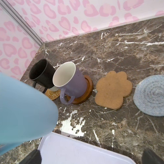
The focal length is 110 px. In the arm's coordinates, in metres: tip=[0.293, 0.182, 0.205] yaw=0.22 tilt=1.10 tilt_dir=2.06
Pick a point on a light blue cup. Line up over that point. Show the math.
Light blue cup: at (7, 109)
Going straight down, the gripper lands at: (130, 161)
Offset right in the picture ≈ -0.077 m
Offset up in the picture ≈ 0.040 m
Picture right, in the arm's axes = (cos(yaw), sin(yaw)) = (cos(0.22), sin(0.22)) = (0.976, 0.218)
Picture up, in the arm's axes = (-sin(yaw), cos(yaw)) = (-0.218, 0.976)
Move = offset right · picture right + offset up · picture up = -0.077 · (0.976, 0.218) + 0.040 · (-0.218, 0.976) = (-0.084, 0.022) m
New position = tip + move = (0.293, 0.182) + (-0.084, 0.022) = (0.209, 0.204) m
Length of the move = √((-0.084)² + 0.022²) = 0.087 m
Lined up to begin with (within 0.02 m)? 0.087 ≥ 0.02, so no
